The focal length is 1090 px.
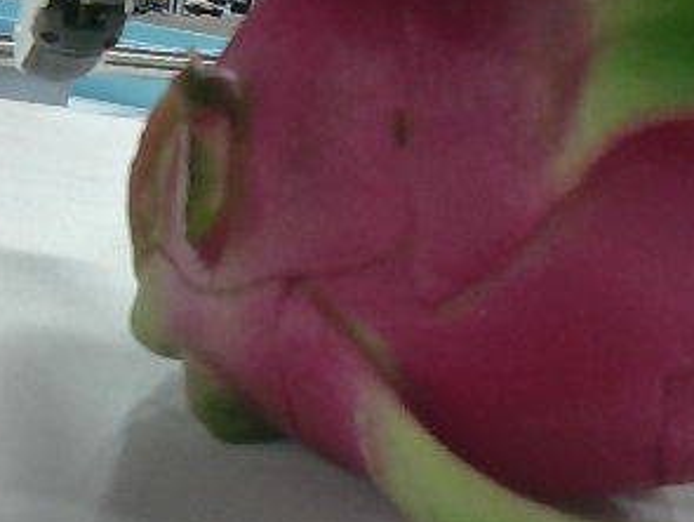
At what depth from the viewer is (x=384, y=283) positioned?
136 millimetres

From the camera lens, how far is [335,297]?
14.0 centimetres

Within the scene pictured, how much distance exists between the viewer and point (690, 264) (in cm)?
12.6

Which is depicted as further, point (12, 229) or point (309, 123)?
point (12, 229)

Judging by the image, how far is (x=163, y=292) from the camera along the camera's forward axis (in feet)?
0.526

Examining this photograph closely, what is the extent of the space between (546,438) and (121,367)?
0.327 ft

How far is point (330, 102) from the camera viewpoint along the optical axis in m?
0.134

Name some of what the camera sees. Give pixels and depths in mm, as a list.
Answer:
- fruit (603,283): 127 mm

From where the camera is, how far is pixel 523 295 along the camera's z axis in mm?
129

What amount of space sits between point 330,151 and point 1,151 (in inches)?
11.50

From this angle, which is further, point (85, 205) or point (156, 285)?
point (85, 205)

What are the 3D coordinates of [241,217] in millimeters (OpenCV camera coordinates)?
(-14, -6, 146)

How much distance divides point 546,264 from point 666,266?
0.014 meters

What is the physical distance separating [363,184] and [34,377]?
9.2 centimetres

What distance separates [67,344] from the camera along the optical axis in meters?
0.217

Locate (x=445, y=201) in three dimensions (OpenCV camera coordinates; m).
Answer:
(0.012, -0.007, 0.129)

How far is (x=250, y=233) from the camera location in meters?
0.145

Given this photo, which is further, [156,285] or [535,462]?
[156,285]
